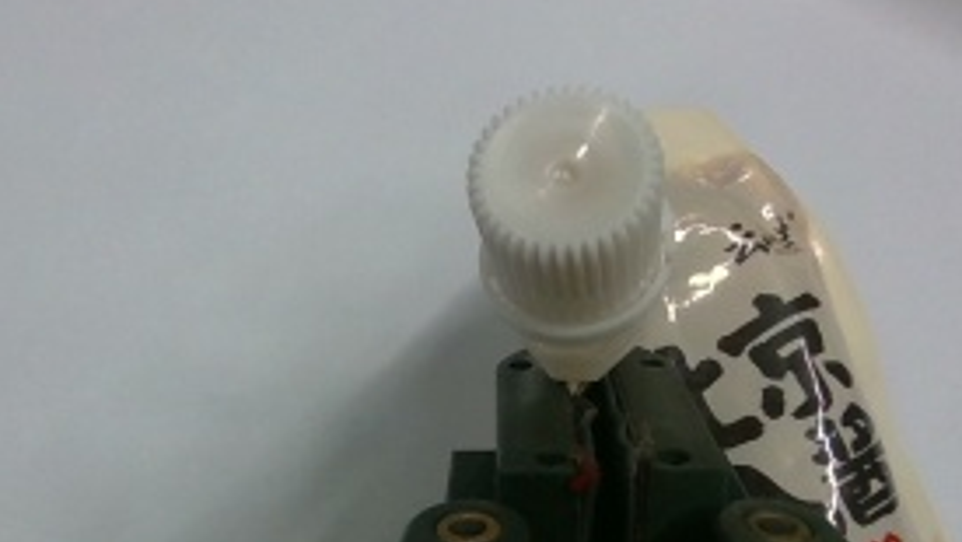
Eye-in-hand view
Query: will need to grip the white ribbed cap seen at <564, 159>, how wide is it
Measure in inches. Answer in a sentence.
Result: I'd put it at 0.8 in.
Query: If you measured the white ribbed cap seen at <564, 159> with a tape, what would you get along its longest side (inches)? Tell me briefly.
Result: Maybe 1.4 in.
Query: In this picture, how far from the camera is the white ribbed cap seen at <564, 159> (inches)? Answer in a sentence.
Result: That's 3.4 in.
